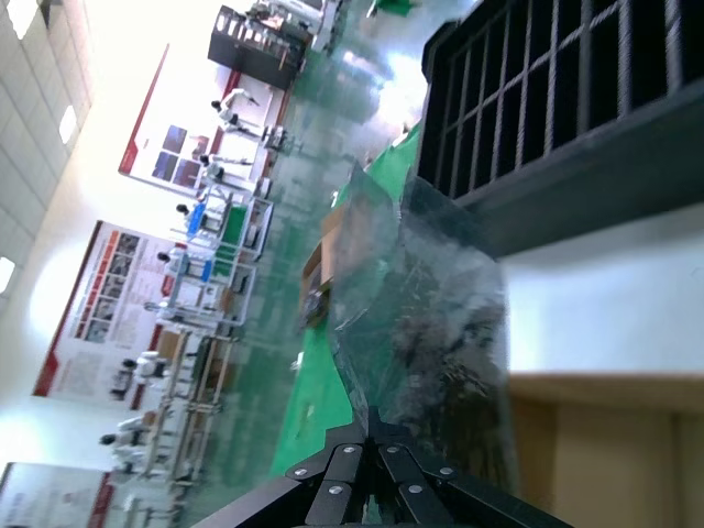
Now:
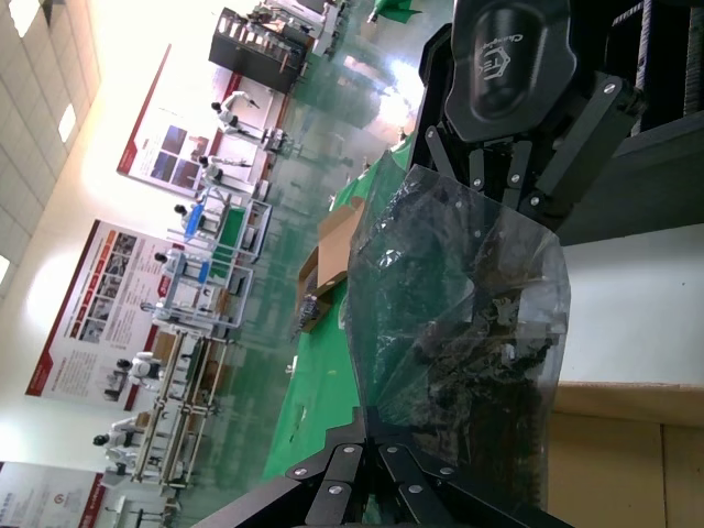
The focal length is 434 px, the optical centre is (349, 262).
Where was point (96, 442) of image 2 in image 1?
[103, 442]
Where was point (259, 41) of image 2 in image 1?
[257, 38]
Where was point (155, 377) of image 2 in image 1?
[161, 376]
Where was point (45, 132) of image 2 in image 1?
[46, 134]
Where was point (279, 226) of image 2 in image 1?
[281, 223]
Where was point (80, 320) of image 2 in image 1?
[85, 321]
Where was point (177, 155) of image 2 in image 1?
[178, 154]
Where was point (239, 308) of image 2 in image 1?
[243, 306]
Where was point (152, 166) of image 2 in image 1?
[153, 166]
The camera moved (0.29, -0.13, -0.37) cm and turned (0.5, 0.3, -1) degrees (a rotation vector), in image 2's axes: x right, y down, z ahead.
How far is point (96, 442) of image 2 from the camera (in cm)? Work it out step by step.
Match in image 1: (103, 442)
Lens distortion: small
Without the rotation = (103, 442) rotated by (-0.5, -0.3, 1) degrees = (96, 443)
Shift in y = 443 - 442 = 1 px, too small to triangulate
Estimated depth ~ 571.3 cm
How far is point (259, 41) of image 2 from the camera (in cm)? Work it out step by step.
Match in image 1: (257, 38)
Lens distortion: small
Without the rotation = (257, 38) rotated by (-0.5, -0.3, 1) degrees = (259, 41)
Shift in x = 259 - 259 = 0 px, too small to triangulate
Estimated depth ~ 677.7 cm
